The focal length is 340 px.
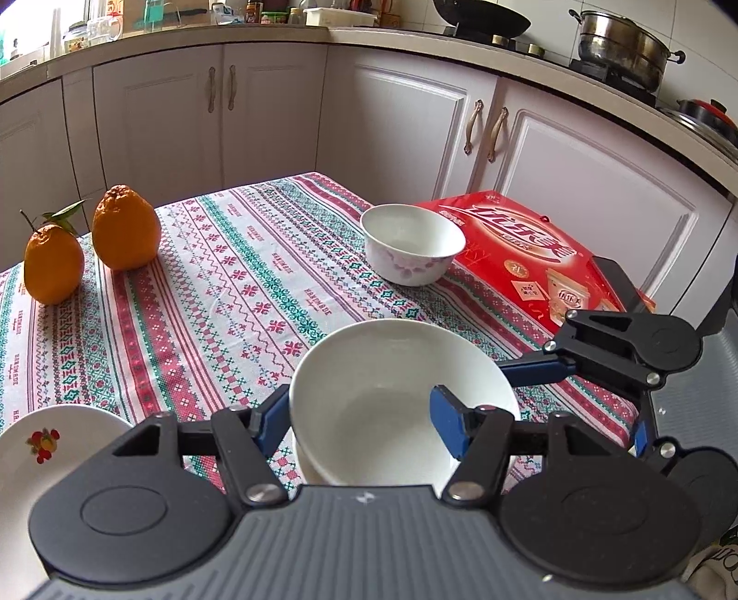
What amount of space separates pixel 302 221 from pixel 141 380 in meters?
0.28

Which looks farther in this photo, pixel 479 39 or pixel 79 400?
pixel 479 39

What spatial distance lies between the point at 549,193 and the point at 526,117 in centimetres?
18.1

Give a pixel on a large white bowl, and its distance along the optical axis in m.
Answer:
[392,393], 0.179 m

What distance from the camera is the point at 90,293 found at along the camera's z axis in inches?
11.04

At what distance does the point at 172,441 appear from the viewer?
0.08m

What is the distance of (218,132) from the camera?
2.899 feet

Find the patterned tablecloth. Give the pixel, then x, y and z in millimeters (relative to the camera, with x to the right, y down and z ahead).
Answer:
(222,296), at (-138, -14, 312)

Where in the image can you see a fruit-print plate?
[42,457]

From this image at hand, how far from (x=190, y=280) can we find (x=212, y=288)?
29 mm

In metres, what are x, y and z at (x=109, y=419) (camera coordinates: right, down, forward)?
(-0.158, 0.067, 0.160)

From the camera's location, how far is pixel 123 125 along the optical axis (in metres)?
0.65

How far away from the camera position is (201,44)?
633mm

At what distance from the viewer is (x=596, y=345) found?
6.36 inches

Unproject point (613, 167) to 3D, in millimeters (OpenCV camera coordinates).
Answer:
(513, -295, 527)

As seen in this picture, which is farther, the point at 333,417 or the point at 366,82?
the point at 366,82

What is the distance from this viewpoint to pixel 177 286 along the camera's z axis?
12.25 inches

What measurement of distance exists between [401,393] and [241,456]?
0.12 meters

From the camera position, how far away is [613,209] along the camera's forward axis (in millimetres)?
567

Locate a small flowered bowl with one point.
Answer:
(411, 243)

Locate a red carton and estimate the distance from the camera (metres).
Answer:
[531, 259], 0.482 metres

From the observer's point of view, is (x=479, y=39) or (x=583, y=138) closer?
(x=583, y=138)
